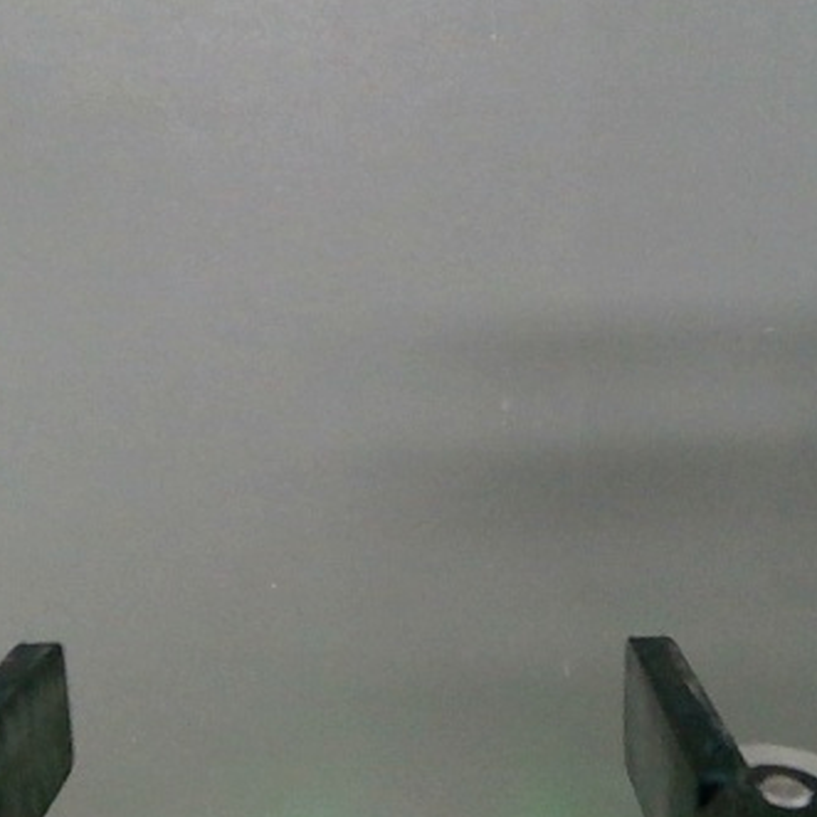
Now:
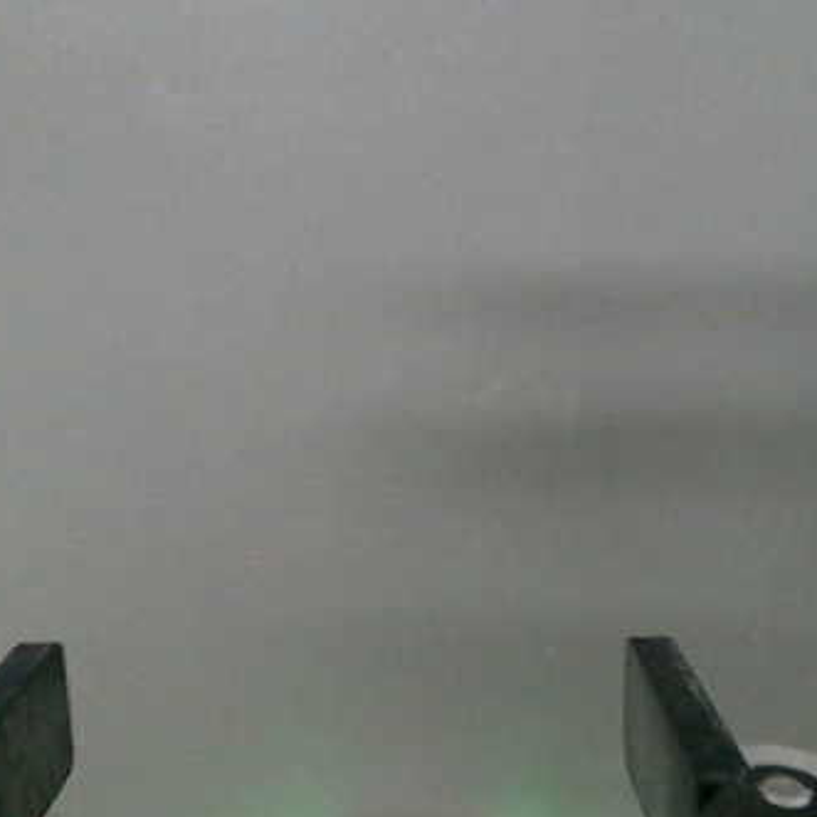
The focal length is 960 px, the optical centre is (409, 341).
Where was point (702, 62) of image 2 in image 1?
[694, 92]
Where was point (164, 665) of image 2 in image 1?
[185, 689]
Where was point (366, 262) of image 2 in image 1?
[377, 290]
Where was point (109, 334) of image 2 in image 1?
[131, 363]
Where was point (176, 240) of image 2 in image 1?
[194, 272]
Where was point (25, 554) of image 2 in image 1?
[49, 580]
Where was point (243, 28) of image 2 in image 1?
[256, 69]
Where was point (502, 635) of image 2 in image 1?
[516, 653]
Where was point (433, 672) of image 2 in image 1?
[449, 692]
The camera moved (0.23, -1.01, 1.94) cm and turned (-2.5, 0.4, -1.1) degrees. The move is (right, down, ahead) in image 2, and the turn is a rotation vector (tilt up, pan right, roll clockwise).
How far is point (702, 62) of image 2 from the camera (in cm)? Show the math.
Same point in image 1: (694, 92)
Lens distortion: small
With the camera's turn undone = (694, 92) rotated by (2.5, -0.4, 1.1) degrees = (695, 53)
Parallax in y = 53 − 62 = -9 px, too small to triangulate
Estimated depth ≈ 49.2 cm
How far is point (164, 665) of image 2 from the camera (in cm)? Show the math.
Same point in image 1: (185, 689)
Lens distortion: small
With the camera's turn undone = (185, 689) rotated by (2.5, -0.4, 1.1) degrees = (175, 639)
Parallax in y = 639 − 665 = -26 px
Pixels from centre = 639 − 341 = 298 px
Depth = (focal length × move down − pixels from centre × move ahead) / parallax = (960 × (-1.01) − 298 × 1.94) / (-26) = (-969.6 − 578.12) / (-26) = -1547.72 / (-26) = 59.5 cm
